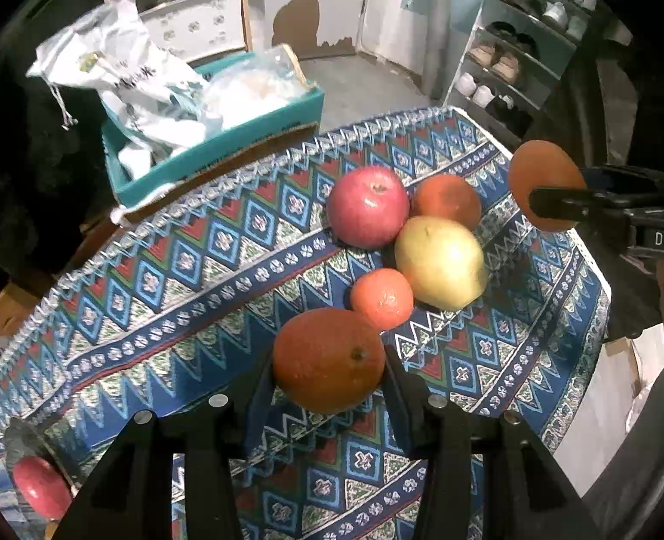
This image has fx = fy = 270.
Estimate how far from the lens the spot at 268,115 is. A rough figure will do.
32cm
The spot at 154,198 is how far from the camera? A rough figure will do.
28cm
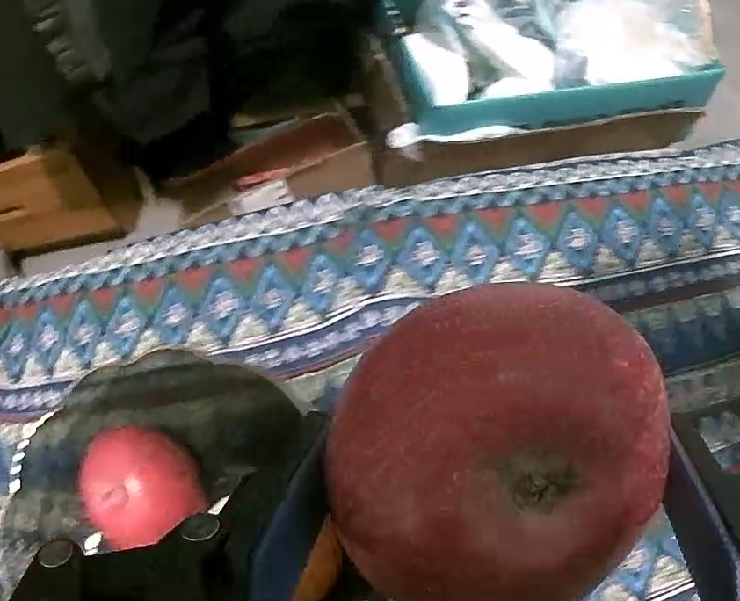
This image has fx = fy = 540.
Estimate how far from the lens the spot at 497,189 is. A rough figure will do.
35cm
The spot at 255,283 is how far from the camera? A rough figure will do.
35cm
